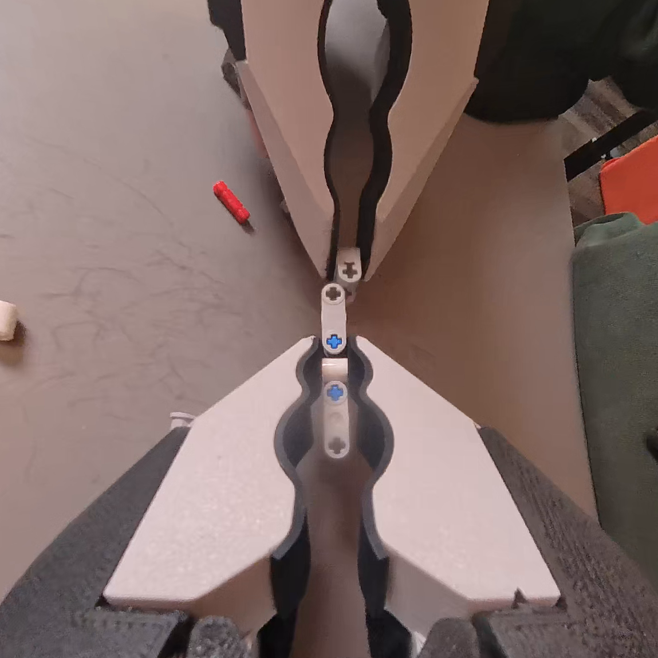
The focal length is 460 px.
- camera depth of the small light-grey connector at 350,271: 15.2 cm
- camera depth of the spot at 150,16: 18.4 cm
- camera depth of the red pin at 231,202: 17.0 cm
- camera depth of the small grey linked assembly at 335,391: 13.8 cm
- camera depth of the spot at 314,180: 13.6 cm
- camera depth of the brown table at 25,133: 14.4 cm
